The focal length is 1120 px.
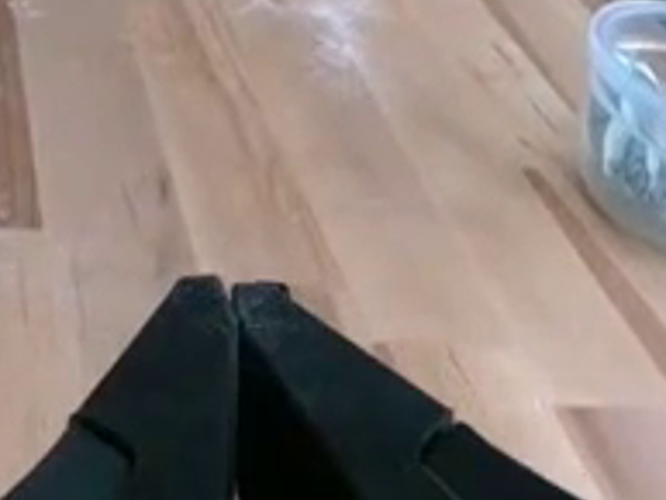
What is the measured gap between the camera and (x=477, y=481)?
70 mm

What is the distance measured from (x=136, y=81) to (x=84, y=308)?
0.122m

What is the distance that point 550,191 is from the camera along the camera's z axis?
1.367 feet

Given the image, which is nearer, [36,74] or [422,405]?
[422,405]

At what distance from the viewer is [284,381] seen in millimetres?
84

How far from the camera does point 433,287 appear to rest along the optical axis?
0.352 meters

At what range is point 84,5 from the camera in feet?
1.389

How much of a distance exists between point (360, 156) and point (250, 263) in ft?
0.266

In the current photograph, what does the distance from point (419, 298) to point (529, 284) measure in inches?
1.66

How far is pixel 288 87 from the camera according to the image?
419mm

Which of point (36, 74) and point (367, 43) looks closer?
point (36, 74)

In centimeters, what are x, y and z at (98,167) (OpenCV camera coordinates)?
(-7.4, -2.6, 34.6)

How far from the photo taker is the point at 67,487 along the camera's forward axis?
2.58 inches

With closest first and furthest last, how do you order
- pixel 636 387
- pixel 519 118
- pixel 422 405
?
pixel 422 405 < pixel 636 387 < pixel 519 118

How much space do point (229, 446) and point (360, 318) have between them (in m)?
0.254

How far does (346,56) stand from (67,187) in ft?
0.520

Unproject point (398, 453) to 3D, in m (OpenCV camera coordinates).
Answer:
(0.004, 0.012, 0.073)

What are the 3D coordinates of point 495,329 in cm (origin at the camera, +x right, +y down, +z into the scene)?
(4.6, 2.2, 34.6)

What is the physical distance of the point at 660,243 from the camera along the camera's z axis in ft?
1.340

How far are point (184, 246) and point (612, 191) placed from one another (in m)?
0.160

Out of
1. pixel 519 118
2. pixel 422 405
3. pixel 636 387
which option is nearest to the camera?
pixel 422 405

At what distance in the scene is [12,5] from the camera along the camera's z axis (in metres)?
0.407

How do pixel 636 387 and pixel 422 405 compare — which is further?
pixel 636 387
